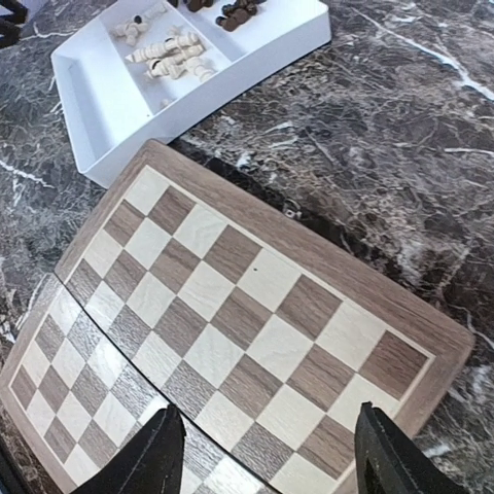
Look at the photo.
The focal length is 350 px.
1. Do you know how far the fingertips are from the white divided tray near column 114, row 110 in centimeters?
35.3
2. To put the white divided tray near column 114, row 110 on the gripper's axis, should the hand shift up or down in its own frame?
up
